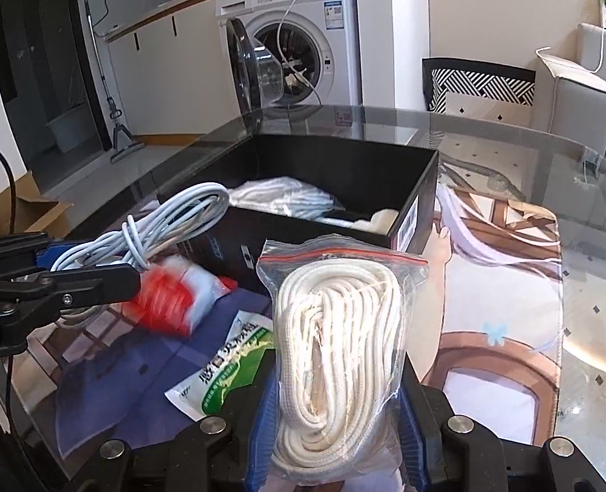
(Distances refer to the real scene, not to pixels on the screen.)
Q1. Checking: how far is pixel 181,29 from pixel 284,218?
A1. approx. 1835mm

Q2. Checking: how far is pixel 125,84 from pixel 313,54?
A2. approx. 1540mm

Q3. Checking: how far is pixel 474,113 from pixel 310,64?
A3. approx. 847mm

